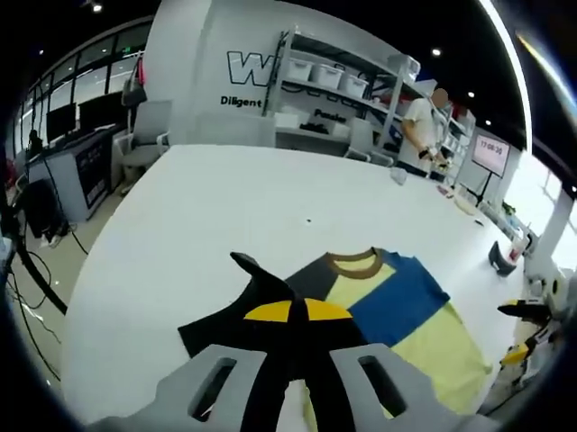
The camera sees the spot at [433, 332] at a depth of 19 cm.
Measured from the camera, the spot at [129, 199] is 33 cm away.
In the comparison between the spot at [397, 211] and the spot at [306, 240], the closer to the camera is the spot at [306, 240].
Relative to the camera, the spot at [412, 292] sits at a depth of 24 cm.
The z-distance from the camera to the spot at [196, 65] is 125 cm.
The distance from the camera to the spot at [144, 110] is 121 cm.
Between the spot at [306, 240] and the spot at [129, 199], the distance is 42 cm.
